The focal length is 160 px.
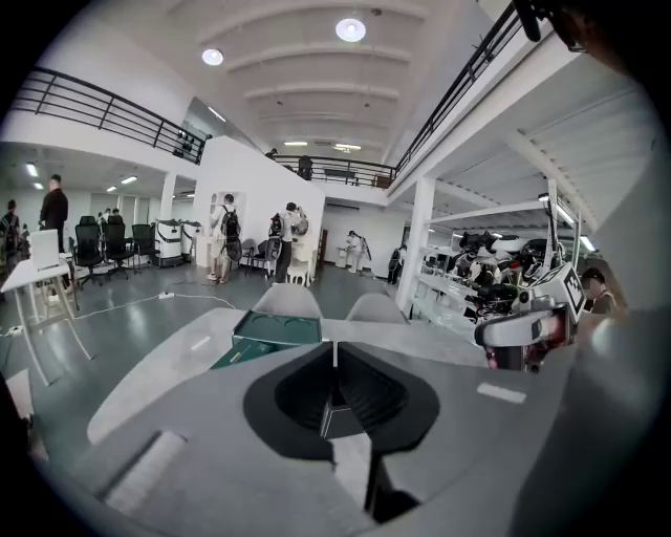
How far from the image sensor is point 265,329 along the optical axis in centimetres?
42.7

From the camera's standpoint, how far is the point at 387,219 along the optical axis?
526.3 centimetres

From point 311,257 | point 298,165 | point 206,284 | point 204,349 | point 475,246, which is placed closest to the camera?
point 204,349

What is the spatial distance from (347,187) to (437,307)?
409.2 centimetres

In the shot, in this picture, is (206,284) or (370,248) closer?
(206,284)

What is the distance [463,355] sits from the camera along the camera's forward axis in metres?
0.488

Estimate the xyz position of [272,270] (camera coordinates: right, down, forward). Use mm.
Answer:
(-1450, 103, 3477)

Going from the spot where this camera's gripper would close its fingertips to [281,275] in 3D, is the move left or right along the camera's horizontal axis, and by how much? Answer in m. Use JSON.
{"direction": "left", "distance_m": 0.980}

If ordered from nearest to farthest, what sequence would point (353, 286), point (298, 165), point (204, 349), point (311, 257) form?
point (204, 349), point (311, 257), point (353, 286), point (298, 165)

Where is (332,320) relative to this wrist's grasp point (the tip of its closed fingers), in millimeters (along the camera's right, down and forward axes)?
(-19, 194, 579)

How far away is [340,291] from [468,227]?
270.4 cm

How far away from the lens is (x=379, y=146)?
5.194 metres

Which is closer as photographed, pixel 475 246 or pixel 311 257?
pixel 475 246

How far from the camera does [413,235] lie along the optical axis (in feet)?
8.479

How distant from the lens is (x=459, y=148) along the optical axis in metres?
1.307

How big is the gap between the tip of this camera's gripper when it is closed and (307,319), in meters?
0.446

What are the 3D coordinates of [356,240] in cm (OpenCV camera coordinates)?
(74.6, -86.0, 536.1)

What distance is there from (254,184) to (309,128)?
4095 mm

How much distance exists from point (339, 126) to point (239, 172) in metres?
4.303

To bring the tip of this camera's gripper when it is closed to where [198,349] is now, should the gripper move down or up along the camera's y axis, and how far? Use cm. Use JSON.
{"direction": "down", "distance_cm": 19.4}

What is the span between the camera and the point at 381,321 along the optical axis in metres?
0.888

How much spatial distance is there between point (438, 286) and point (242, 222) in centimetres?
419.8

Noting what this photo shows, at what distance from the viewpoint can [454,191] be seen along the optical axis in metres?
2.750

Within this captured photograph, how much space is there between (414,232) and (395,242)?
289.9cm

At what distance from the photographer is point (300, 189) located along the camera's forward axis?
11.429 feet

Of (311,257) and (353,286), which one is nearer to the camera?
(311,257)

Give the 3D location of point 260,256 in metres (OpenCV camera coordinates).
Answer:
(-1.739, -0.214, 3.473)
